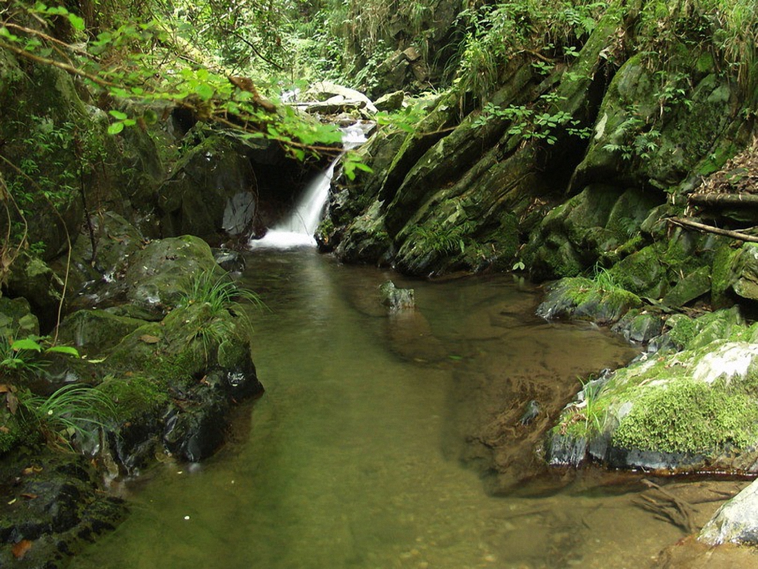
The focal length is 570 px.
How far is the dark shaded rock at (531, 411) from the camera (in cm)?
460.5
